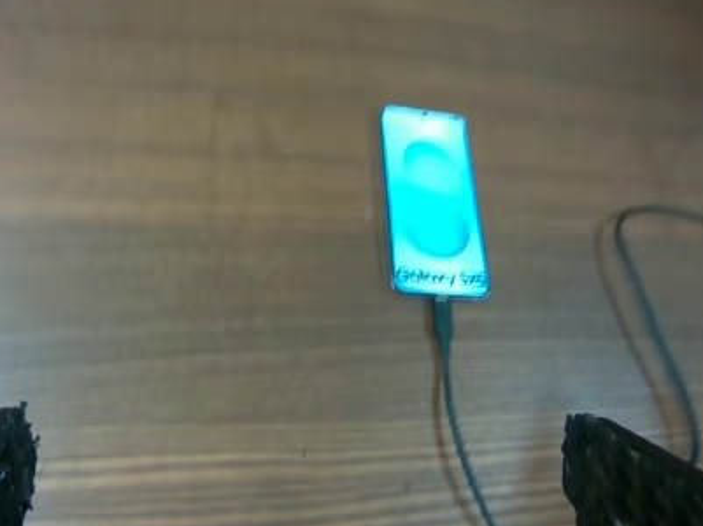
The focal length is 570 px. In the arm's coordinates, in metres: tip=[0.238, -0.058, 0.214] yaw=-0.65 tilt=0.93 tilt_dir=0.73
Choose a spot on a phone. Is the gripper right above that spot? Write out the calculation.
Phone: at (439, 255)
Spot straight below the gripper: (199, 490)
Error right in the image ≈ 0.146 m
Error up in the image ≈ 0.149 m
Image right, in the arm's axes = (cos(yaw), sin(yaw)) = (cos(-0.65), sin(-0.65)) = (0.796, -0.605)
Image up, in the arm's axes = (-sin(yaw), cos(yaw)) = (0.605, 0.796)
Move = error right × image right + error up × image up = 0.146 × (0.796, -0.605) + 0.149 × (0.605, 0.796) = (0.206, 0.030) m
New position = tip + move = (0.238, -0.058) + (0.206, 0.030) = (0.444, -0.028) m
Length of the move = √(0.206² + 0.030²) = 0.208 m
Lined up (within 0.02 m)? 0.208 ≥ 0.02, so no
